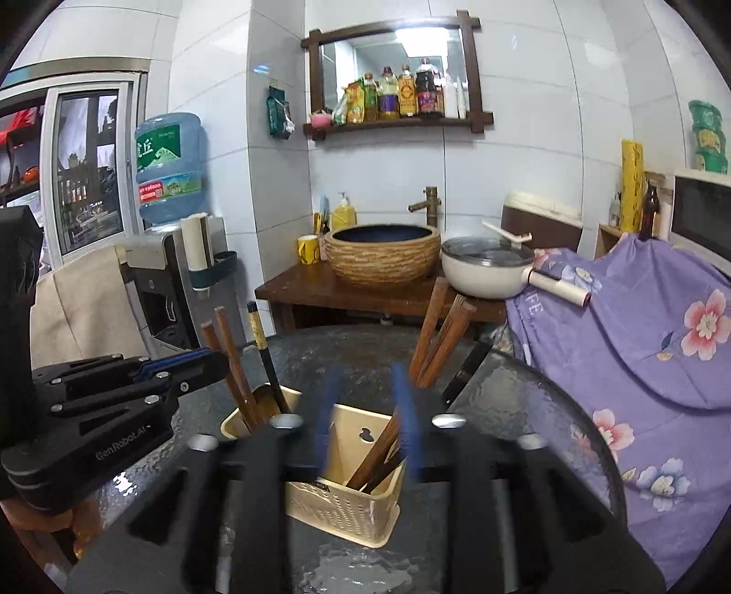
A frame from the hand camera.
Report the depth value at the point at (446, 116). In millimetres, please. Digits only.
837
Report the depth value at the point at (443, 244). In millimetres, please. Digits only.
801
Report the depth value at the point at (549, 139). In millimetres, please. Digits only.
798
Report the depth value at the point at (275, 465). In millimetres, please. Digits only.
62
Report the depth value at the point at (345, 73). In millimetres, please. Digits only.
940
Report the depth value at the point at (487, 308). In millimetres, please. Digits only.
696
